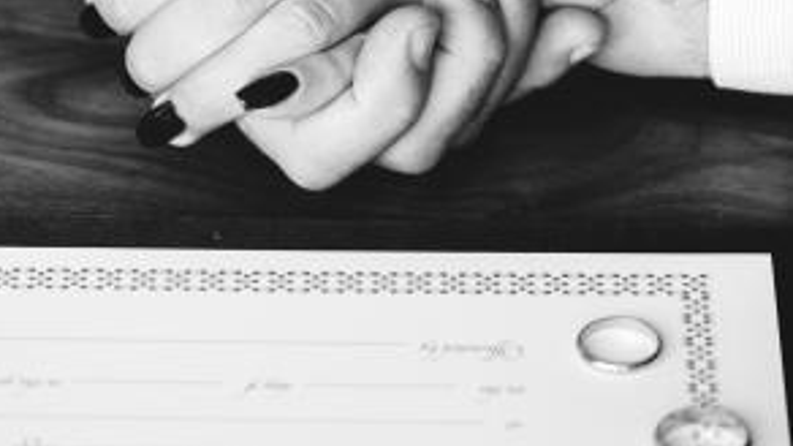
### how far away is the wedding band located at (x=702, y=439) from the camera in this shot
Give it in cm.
64.4cm

